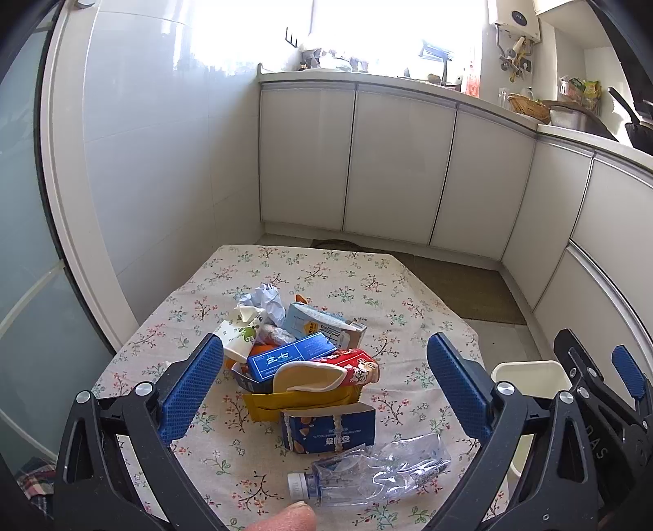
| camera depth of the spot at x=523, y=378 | 33.7 centimetres |
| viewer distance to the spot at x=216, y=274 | 51.4 centimetres |
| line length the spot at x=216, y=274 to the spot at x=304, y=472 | 43.2 centimetres |
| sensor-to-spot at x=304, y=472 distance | 19.6 centimetres |
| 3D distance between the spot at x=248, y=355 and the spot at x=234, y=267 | 27.6 centimetres |
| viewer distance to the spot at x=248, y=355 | 30.5 centimetres |
